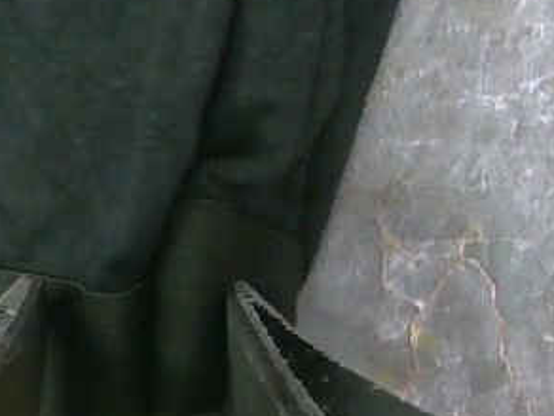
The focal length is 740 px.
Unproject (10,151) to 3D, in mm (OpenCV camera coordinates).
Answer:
(-57, -12, 153)

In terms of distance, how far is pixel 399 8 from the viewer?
6.28 inches

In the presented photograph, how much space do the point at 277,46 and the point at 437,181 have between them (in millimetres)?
49

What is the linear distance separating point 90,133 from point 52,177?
0.041 ft

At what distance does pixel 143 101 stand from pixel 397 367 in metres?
0.09

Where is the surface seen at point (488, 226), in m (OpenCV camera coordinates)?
(0.045, 0.004, 0.170)

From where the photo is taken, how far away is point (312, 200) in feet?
0.55

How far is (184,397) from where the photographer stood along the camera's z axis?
0.14 meters

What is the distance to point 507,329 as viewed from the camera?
6.92 inches

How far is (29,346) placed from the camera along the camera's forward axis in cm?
10.5

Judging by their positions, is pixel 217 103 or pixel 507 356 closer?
pixel 217 103

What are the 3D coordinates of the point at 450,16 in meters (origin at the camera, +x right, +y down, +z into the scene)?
(0.035, -0.039, 0.159)

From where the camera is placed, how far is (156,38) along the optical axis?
0.15 m

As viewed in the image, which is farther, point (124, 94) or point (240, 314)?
point (124, 94)

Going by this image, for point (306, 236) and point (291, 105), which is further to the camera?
point (306, 236)

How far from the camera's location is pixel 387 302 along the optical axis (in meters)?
0.18

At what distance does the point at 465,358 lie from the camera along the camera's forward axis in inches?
7.01

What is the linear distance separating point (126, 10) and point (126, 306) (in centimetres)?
6.0

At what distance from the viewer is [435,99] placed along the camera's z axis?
164 millimetres

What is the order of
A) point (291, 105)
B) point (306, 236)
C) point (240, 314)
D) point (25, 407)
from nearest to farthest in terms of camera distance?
point (25, 407)
point (240, 314)
point (291, 105)
point (306, 236)

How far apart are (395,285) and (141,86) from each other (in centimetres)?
7.3

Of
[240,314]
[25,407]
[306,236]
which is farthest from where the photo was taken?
[306,236]

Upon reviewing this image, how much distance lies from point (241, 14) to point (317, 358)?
7.0 centimetres
